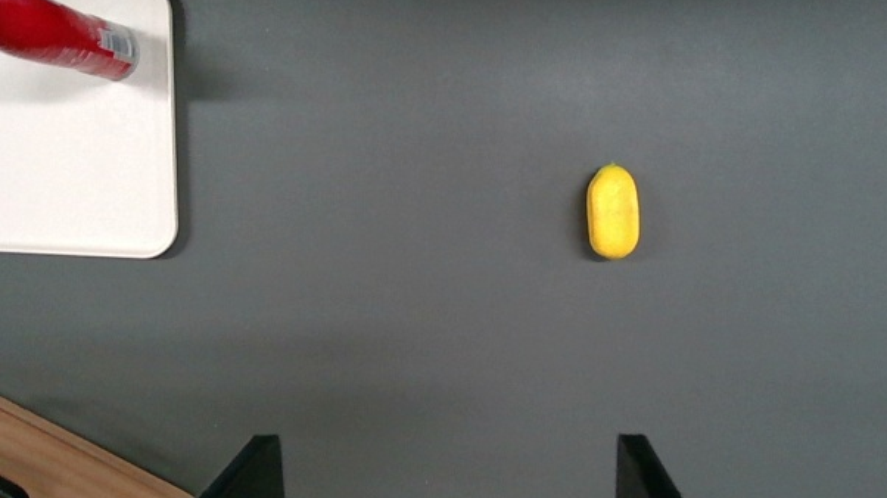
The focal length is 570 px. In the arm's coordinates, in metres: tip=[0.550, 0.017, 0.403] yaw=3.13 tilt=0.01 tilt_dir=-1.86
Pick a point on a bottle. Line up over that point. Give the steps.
Bottle: pixel (40, 30)
Going straight down, the gripper lands at: (469, 255)
Error right in the picture: about -0.301 m
Error up in the picture: about 0.186 m
Picture right, in the arm's axes = (cos(yaw), sin(yaw)) = (cos(3.13), sin(3.13)) = (-1.000, 0.012)
Picture up, in the arm's axes = (-sin(yaw), cos(yaw)) = (-0.012, -1.000)
Move = error right * picture right + error up * picture up = -0.301 * (-1.000, 0.012) + 0.186 * (-0.012, -1.000) = (0.299, -0.190) m
Goal = tip + move = (0.550, 0.017) + (0.299, -0.190) = (0.849, -0.173) m
Length of the move = sqrt(0.299^2 + (-0.190)^2) = 0.354 m
Already lined up (within 0.02 m)? 0.354 >= 0.02, so no
